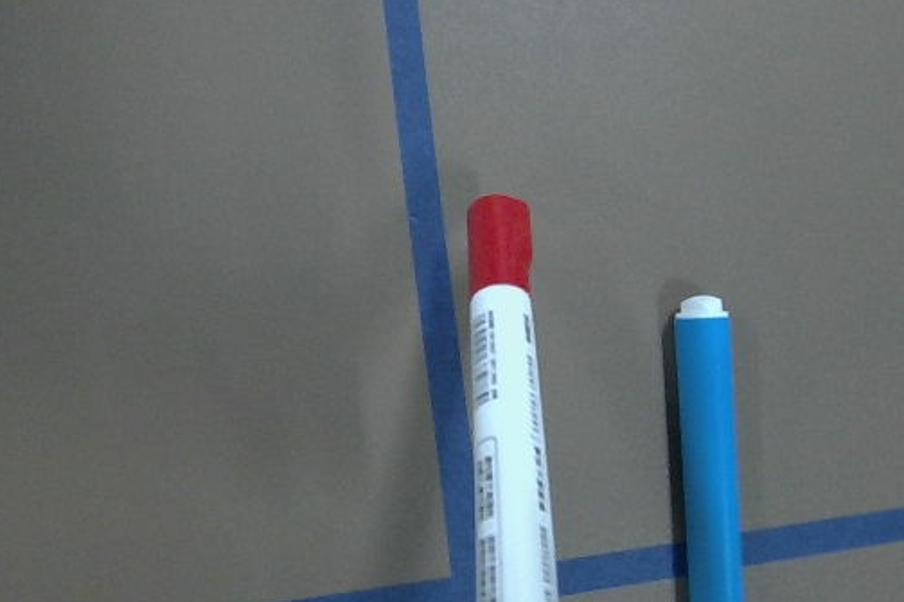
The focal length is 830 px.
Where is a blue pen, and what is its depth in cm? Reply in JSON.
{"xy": [701, 320], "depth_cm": 23.8}
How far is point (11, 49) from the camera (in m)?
0.226
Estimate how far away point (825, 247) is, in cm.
25.6
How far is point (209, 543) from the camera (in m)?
0.226
